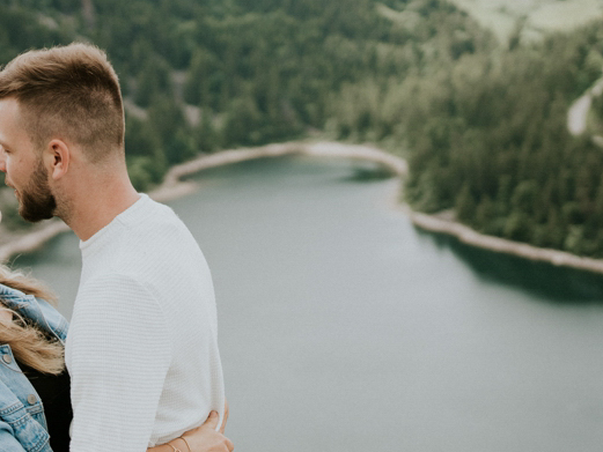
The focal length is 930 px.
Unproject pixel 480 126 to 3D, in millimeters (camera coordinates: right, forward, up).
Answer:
(12942, 69672, 7233)

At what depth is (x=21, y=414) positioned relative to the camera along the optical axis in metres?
2.25

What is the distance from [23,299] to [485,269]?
48.3 meters

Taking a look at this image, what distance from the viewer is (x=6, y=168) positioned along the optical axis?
2275 millimetres

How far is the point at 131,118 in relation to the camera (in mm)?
72849

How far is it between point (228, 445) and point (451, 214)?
57.2 metres

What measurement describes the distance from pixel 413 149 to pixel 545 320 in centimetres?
2910

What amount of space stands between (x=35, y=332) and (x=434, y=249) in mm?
51681

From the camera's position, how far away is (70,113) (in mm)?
2213

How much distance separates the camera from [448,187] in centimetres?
5990

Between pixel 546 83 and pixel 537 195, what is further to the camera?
pixel 546 83

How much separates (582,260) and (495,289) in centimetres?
706

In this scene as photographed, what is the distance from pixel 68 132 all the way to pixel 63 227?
186 ft

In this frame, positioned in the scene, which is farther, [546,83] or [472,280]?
[546,83]

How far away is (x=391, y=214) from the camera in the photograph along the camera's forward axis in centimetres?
6007

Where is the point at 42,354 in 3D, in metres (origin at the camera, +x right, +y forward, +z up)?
(-0.71, 2.46, -0.35)

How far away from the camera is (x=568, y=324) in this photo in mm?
41350

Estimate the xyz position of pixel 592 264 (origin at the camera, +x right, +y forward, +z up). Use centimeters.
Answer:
(1498, 5006, -202)

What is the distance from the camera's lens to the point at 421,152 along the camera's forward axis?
212 ft

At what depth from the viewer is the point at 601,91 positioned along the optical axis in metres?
62.7
